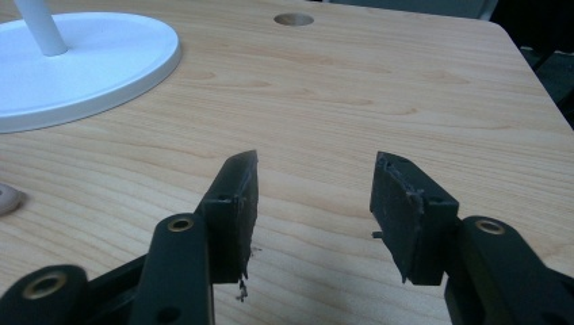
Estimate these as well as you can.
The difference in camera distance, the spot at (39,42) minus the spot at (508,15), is -1496mm.
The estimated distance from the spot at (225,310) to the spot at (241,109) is 142mm.
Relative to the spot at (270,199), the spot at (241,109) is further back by 61mm.
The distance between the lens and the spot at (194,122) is 205mm.
